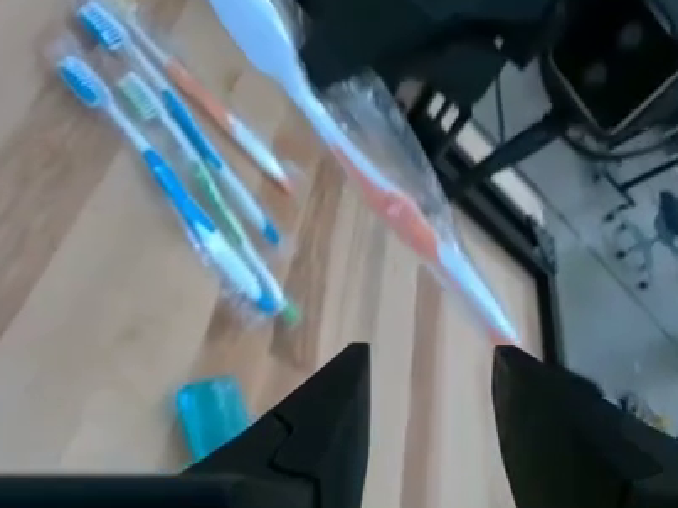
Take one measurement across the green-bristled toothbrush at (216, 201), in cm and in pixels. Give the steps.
Real size ~ 18.7 cm
Opposite edges: (125, 74), (299, 318)
Apparent size = sqrt((299 - 125)**2 + (318 - 74)**2) = 300 px
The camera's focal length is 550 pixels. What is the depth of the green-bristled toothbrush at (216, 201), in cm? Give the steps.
Depth = focal length * real size / apparent size = 550 * 18.7 / 300 = 34.3 cm
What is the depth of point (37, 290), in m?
0.255
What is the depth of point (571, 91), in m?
0.209
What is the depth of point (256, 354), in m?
0.335
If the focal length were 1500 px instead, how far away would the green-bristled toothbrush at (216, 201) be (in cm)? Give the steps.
Depth = focal length * real size / apparent size = 1500 * 18.7 / 300 = 93.5 cm
